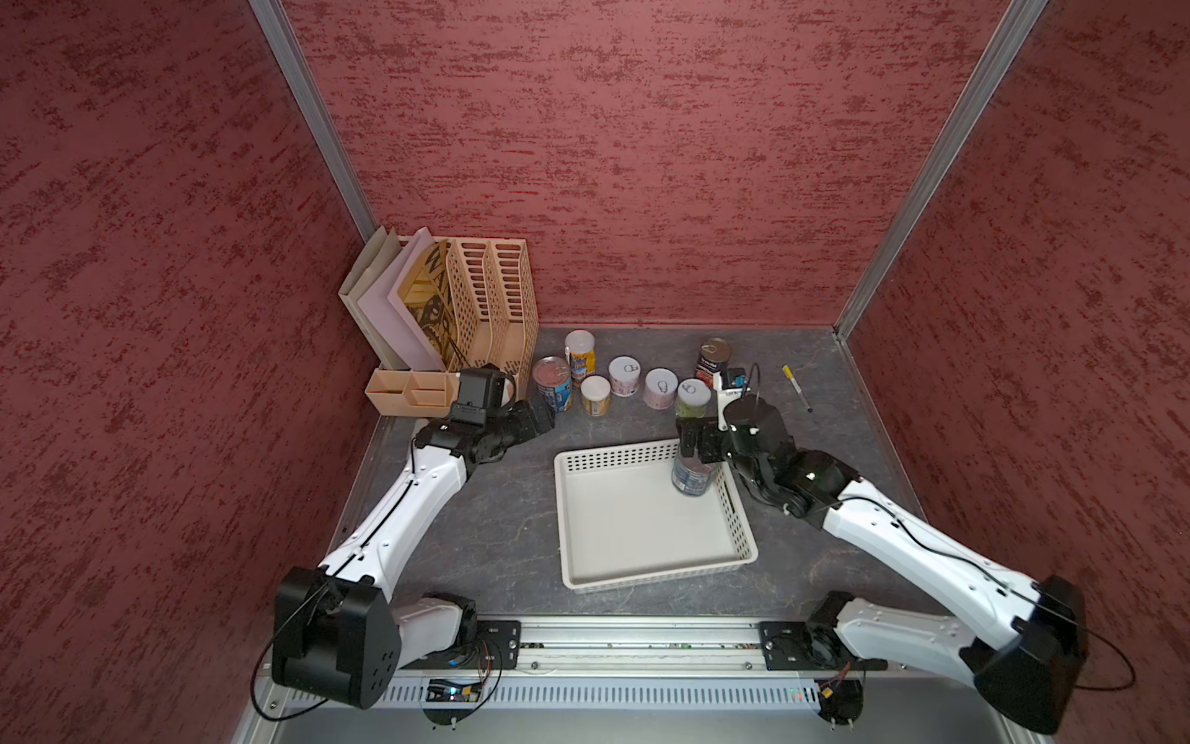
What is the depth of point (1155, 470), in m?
0.554
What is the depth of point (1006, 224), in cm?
76.5
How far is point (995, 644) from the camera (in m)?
0.423
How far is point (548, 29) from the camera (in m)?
0.734
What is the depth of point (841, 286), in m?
1.170
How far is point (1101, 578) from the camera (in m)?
0.615
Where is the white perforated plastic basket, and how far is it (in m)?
(624, 519), 0.901 m
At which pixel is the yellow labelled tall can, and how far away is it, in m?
(579, 344), 1.013 m
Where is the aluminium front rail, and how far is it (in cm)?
(544, 646), 76.8 cm
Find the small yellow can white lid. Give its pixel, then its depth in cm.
(595, 390), 101.3 cm
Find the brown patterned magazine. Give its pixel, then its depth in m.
(426, 292), 0.984 m
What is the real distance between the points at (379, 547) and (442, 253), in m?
0.732
